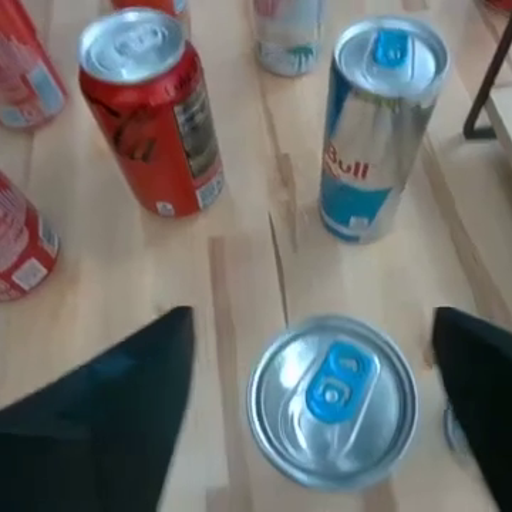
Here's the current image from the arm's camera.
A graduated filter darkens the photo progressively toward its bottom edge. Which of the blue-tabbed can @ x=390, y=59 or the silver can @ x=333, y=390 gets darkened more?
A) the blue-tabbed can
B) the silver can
B
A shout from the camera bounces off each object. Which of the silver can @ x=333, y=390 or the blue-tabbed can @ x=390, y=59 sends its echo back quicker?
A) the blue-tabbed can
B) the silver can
B
